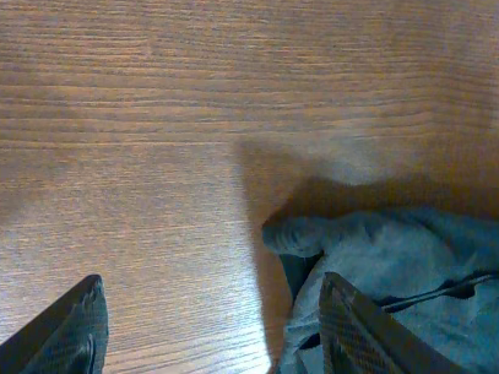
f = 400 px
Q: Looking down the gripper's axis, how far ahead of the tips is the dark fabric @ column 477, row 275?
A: Around 150 millimetres forward.
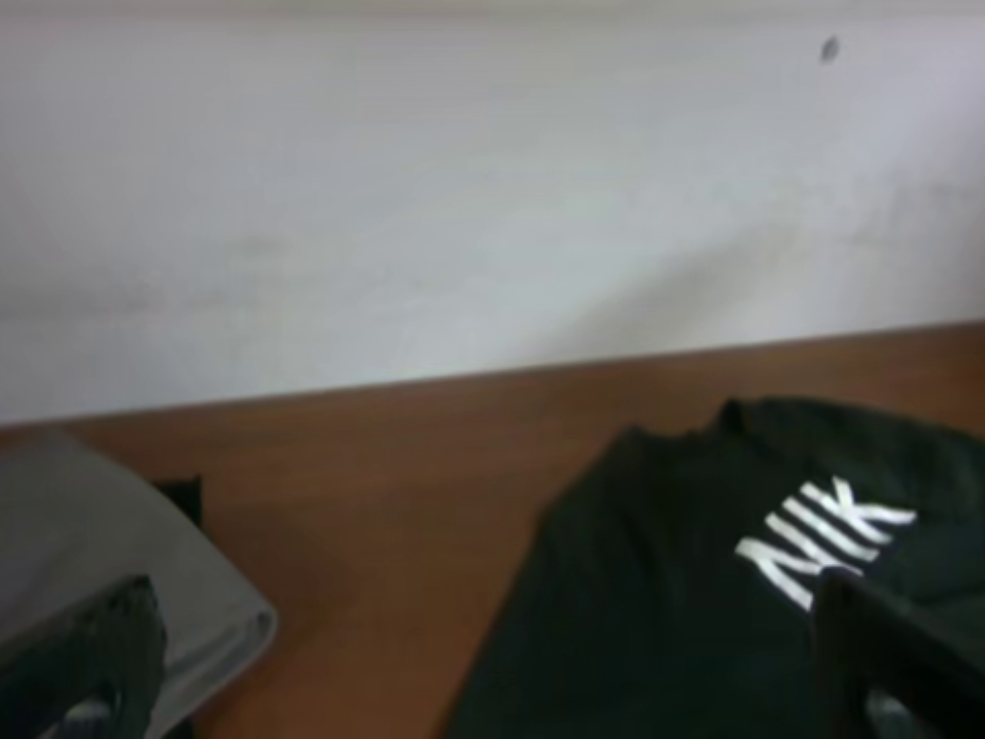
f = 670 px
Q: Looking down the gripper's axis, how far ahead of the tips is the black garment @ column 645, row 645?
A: Around 270 millimetres forward.
